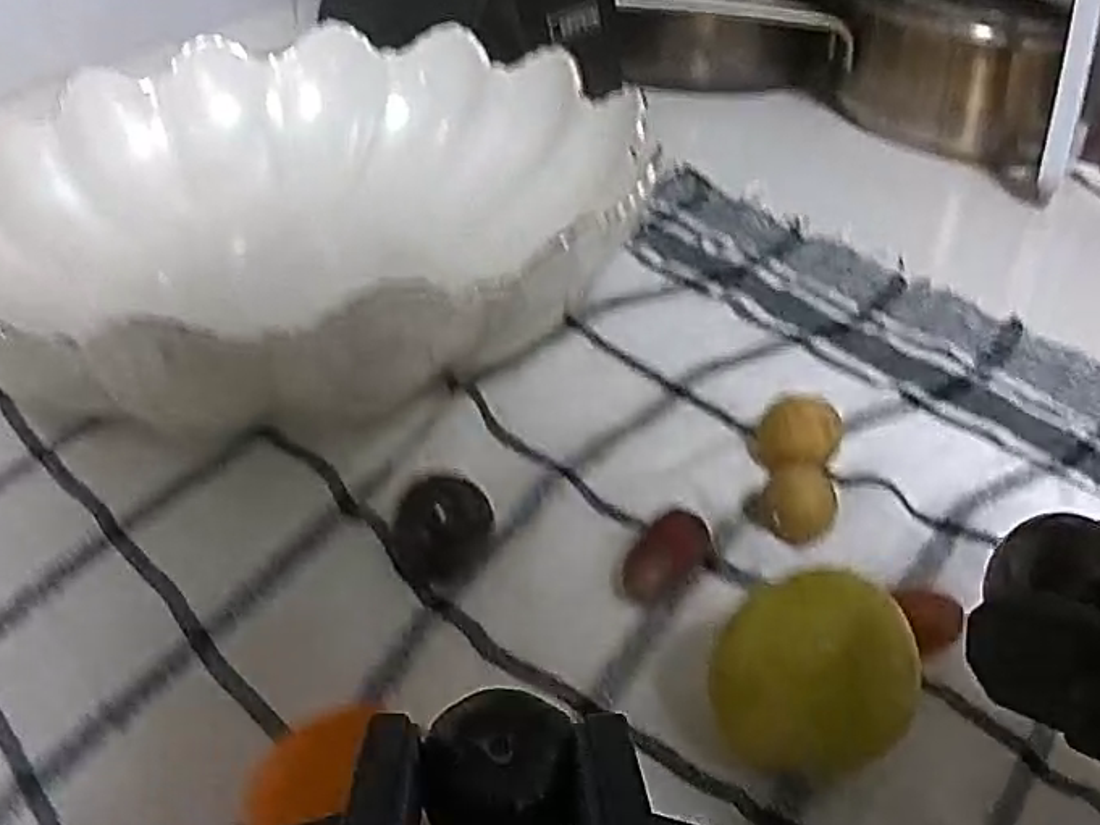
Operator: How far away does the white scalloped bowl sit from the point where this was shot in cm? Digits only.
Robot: 39.9
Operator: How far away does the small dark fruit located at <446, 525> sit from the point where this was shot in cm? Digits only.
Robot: 25.6
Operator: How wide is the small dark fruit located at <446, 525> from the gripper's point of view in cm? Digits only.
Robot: 2.6
